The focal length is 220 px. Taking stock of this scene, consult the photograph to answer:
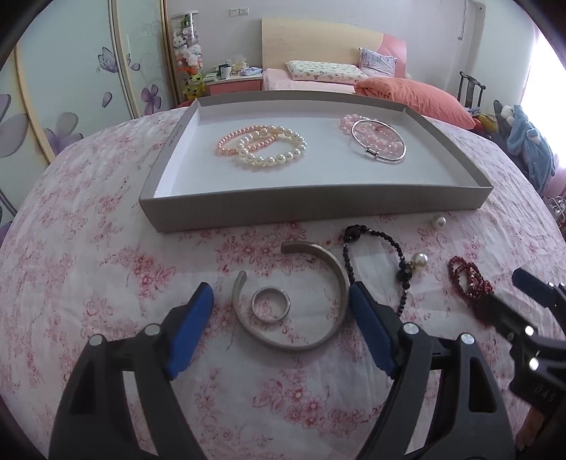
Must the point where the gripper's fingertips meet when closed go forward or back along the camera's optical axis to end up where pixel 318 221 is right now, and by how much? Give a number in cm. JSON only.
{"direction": "forward", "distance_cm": 2.4}

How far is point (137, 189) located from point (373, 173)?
0.232 m

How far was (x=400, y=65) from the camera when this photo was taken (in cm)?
150.3

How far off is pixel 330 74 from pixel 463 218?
1708 mm

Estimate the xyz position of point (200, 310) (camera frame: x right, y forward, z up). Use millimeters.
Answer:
(-40, 96, -39)

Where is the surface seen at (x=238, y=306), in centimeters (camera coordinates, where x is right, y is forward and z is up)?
(-2.4, 11.3, -4.1)

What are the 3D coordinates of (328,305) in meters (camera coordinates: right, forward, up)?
(0.026, 0.118, -0.042)

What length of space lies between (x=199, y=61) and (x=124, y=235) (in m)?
2.043

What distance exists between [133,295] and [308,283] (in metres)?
0.115

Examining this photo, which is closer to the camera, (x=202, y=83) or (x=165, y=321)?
(x=165, y=321)

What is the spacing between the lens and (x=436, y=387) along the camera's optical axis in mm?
80

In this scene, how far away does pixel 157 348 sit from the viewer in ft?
0.204

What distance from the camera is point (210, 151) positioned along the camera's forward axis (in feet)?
0.687

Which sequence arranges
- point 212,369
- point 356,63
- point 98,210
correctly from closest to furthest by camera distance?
point 212,369
point 98,210
point 356,63

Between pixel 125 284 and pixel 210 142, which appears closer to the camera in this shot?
pixel 125 284

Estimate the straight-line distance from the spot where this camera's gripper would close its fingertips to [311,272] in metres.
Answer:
0.021

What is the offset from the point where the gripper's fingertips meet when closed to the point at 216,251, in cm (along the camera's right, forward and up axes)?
(-4.3, 0.8, 2.1)

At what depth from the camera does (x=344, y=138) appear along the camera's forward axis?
232 millimetres

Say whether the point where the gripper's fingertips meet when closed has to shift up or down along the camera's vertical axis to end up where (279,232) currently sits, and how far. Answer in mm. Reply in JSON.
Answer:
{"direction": "up", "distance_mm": 34}

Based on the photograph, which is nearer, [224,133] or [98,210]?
[98,210]

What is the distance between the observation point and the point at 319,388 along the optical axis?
8.9cm

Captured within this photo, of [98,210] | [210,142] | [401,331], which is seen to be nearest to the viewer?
[401,331]

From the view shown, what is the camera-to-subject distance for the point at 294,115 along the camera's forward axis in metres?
0.263

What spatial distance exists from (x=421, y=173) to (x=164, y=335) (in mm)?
262

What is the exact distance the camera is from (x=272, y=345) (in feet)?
0.331

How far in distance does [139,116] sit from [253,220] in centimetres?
155.9

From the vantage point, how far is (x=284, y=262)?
0.442 ft
